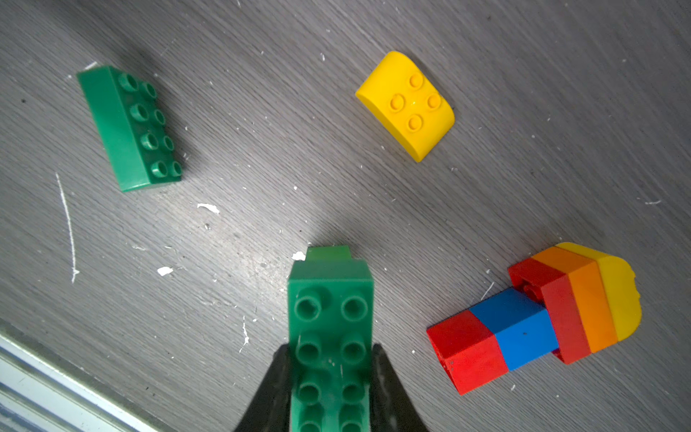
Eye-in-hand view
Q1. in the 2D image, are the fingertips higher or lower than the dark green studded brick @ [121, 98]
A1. lower

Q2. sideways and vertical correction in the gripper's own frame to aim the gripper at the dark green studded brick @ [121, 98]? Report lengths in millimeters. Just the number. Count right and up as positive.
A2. (-121, 84)

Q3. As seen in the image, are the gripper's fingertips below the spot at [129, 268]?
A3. yes

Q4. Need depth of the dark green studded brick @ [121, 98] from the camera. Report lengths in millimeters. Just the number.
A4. 135

